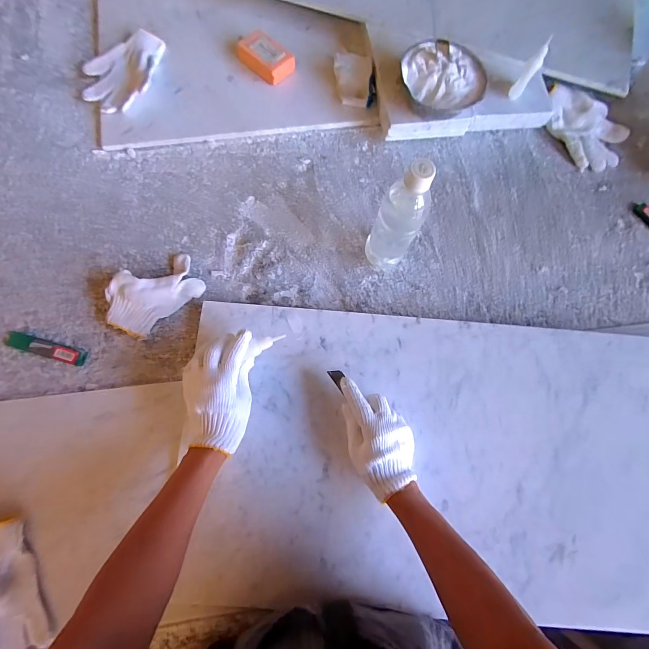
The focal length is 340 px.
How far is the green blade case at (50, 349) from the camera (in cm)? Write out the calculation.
Edges: (6, 336), (86, 360)
True size ~ 12.5 cm
Size in the image = sqrt((86 - 6)**2 + (360 - 336)**2) = 84 px
Depth = focal length * true size / size in the image = 340 * 12.5 / 84 = 50.6 cm
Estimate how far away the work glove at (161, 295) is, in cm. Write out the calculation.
Edges: (106, 321), (190, 258)
True size ~ 16.0 cm
Size in the image = sqrt((190 - 106)**2 + (321 - 258)**2) = 105 px
Depth = focal length * true size / size in the image = 340 * 16.0 / 105 = 51.8 cm
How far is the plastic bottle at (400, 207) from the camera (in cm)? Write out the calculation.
Edges: (429, 160), (375, 267)
True size ~ 16.9 cm
Size in the image = sqrt((429 - 375)**2 + (267 - 160)**2) = 120 px
Depth = focal length * true size / size in the image = 340 * 16.9 / 120 = 47.9 cm
